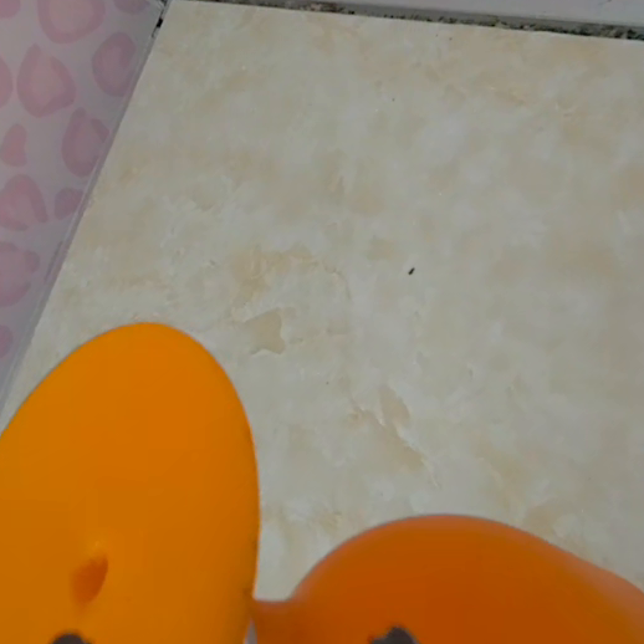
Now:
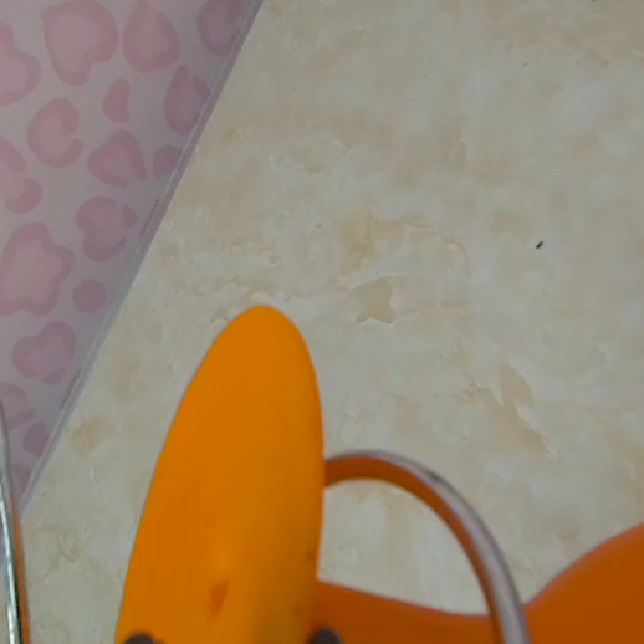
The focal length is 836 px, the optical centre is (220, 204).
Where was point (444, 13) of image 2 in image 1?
[320, 52]
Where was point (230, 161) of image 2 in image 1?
[127, 201]
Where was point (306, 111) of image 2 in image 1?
[197, 150]
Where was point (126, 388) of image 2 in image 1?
hidden
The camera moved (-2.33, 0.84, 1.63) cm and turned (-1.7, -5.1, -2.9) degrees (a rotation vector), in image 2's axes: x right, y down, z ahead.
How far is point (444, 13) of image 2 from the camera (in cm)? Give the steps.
In image 1: (320, 52)
Lens distortion: small, but non-square pixels can throw off triangulation
Estimated depth ≈ 58.3 cm
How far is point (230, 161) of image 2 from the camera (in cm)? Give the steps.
In image 1: (127, 201)
Lens distortion: small
With the camera's turn undone = (127, 201) rotated by (1.7, 5.1, 2.9) degrees = (203, 173)
Disparity in x = 203 − 230 = -27 px
Pixels from centre = 203 − 220 = -17 px
Depth = (focal length × move right − pixels from centre × move ahead) ÷ disparity = (836 × (-2.33) − (-17) × 1.63) ÷ (-27) = (-1947.88 − (-27.71)) ÷ (-27) = -1920.17 ÷ (-27) = 71.1 cm
